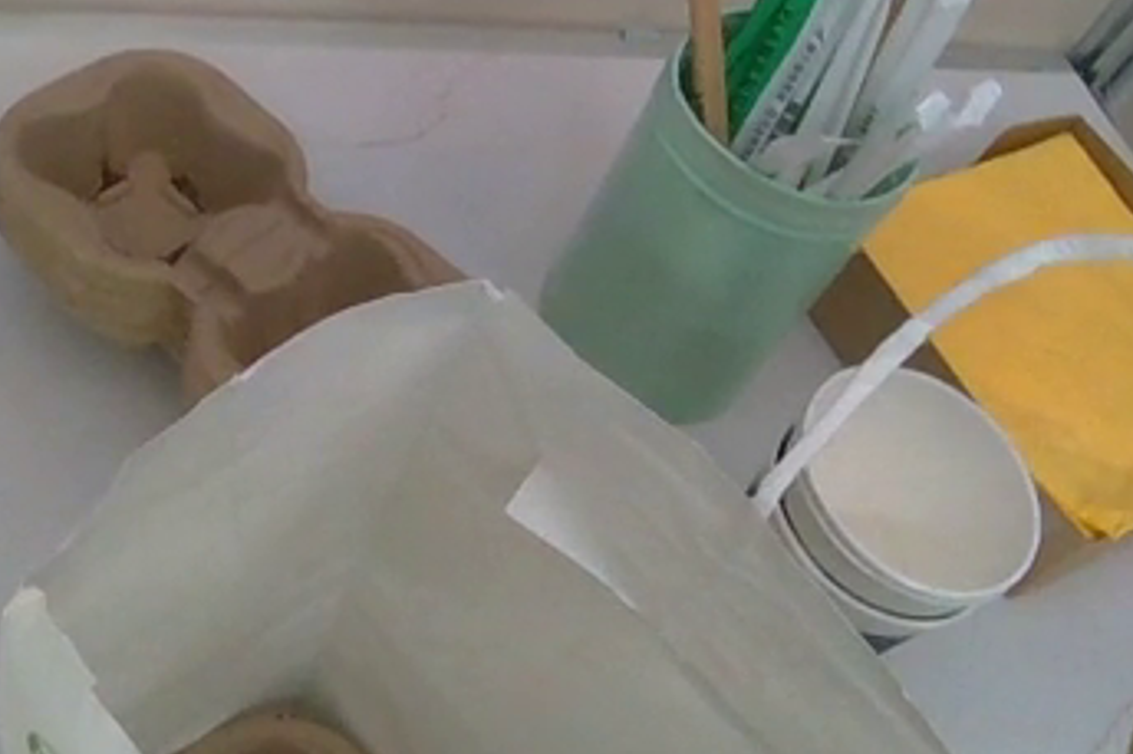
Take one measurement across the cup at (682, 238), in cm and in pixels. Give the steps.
True size ~ 9.3 cm
Edges: (601, 193), (802, 306)
Size in the image = sqrt((802 - 601)**2 + (306 - 193)**2) = 231 px
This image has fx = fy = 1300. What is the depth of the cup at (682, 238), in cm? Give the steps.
Depth = focal length * true size / size in the image = 1300 * 9.3 / 231 = 52.3 cm
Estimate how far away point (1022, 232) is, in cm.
67.2
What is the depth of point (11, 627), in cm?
19.9
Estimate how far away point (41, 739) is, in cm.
20.1
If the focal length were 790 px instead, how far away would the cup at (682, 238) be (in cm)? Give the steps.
Depth = focal length * true size / size in the image = 790 * 9.3 / 231 = 31.8 cm
